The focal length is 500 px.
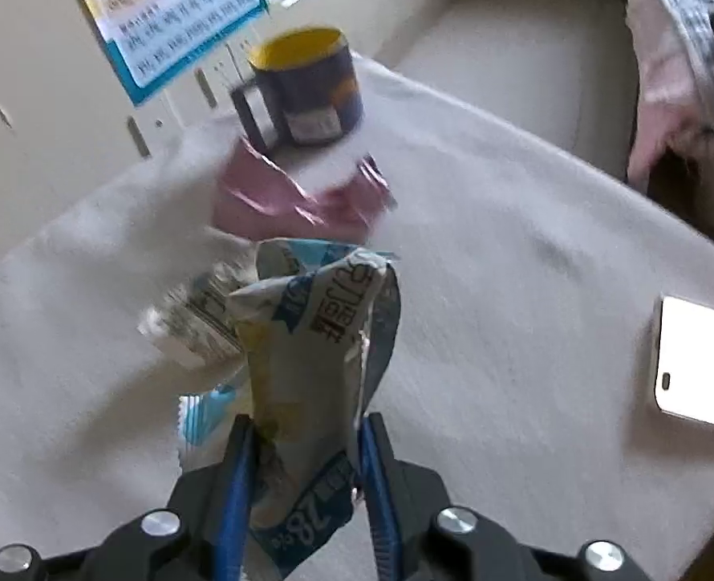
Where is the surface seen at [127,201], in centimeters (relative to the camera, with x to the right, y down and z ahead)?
(-21.1, -8.4, 42.0)

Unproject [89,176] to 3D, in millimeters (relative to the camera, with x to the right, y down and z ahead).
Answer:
(-403, -177, 659)

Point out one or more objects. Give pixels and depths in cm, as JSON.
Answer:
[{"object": "blue-and-white wrapper", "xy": [313, 363], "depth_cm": 10.6}]

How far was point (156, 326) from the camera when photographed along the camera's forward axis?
262 millimetres

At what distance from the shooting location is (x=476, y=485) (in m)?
0.217

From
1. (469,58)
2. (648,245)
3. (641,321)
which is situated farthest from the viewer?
(469,58)

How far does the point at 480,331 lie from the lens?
27.1cm

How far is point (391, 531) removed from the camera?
77mm

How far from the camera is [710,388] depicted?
20.7 centimetres

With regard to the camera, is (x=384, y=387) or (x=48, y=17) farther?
(x=48, y=17)

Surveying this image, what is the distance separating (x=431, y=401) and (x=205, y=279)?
14.2 cm

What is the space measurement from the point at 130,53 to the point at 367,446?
772 millimetres

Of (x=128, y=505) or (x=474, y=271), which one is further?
(x=474, y=271)

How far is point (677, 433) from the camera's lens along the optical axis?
0.208 m

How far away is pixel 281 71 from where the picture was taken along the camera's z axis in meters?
0.356

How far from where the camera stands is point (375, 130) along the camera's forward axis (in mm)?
415

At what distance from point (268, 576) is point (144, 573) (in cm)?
6.2

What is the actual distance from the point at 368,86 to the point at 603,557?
18.69 inches
